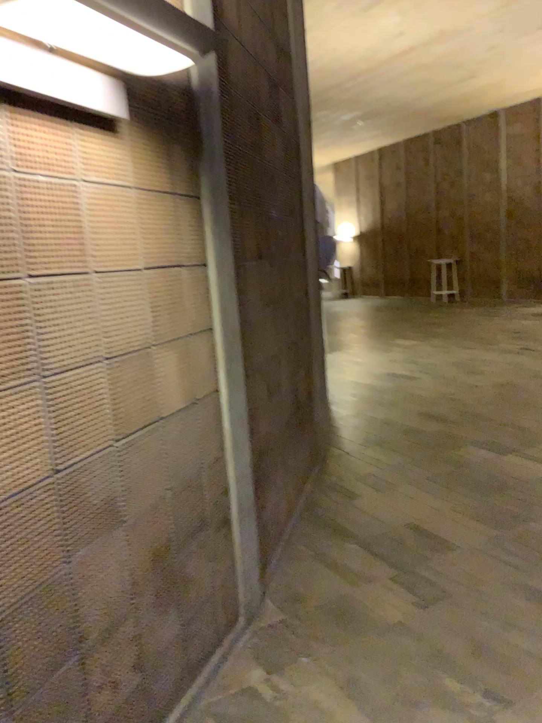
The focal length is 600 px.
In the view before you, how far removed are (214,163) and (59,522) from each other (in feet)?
4.99

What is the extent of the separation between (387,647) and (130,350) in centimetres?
155

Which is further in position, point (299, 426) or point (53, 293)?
point (299, 426)

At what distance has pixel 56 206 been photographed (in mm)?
1569

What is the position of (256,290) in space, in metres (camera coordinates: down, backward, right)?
(-0.33, -3.14, -0.07)

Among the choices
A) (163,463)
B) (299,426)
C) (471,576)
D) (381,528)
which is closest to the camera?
(163,463)

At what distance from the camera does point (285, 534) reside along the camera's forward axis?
11.0 feet

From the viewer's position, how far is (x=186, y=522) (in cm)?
223

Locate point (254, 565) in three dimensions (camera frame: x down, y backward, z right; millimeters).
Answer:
(992, -2816, -74)

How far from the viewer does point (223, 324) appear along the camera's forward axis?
2.53m

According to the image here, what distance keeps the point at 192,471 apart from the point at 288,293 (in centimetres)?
176

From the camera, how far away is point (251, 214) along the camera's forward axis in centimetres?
308

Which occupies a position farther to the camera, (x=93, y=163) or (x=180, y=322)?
(x=180, y=322)

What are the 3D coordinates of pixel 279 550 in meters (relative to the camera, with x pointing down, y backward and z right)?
(1.04, -3.17, 0.05)

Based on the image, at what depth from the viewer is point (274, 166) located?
3.51m

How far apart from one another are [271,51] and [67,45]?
8.01 ft

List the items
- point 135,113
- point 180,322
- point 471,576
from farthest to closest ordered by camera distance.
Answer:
point 471,576, point 180,322, point 135,113

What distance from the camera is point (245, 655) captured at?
2367 mm

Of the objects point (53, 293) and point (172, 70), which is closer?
point (53, 293)

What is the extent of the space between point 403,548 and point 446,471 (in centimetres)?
112

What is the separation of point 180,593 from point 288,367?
6.05 feet

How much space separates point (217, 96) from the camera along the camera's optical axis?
249cm

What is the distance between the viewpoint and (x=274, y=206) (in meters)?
3.48
